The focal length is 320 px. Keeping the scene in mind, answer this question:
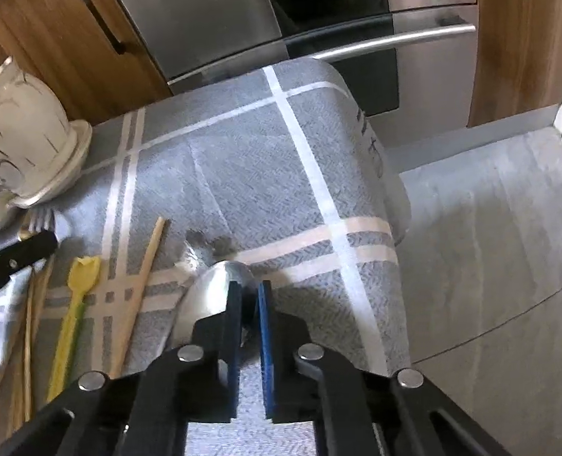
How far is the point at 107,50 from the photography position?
378mm

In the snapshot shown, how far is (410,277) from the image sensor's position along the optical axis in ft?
2.079

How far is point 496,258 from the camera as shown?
0.590 m

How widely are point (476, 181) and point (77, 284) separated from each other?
2.756 feet

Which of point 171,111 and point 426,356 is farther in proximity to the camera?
point 426,356

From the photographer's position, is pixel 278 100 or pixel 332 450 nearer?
pixel 332 450

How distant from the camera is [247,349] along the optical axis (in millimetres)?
122

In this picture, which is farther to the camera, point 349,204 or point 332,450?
point 349,204

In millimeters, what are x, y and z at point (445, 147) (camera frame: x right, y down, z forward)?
(418, -196, 702)

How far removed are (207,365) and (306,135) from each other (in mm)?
141

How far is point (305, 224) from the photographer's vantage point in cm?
14.7

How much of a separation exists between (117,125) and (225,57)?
10.56 inches

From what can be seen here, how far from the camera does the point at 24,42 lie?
12.17 inches

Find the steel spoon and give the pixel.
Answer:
[212,290]

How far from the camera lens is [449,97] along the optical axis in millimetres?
564

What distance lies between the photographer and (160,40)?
39.3 centimetres

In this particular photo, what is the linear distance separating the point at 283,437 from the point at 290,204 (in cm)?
10.6

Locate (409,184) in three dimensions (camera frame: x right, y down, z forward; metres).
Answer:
(0.325, -0.106, 0.749)
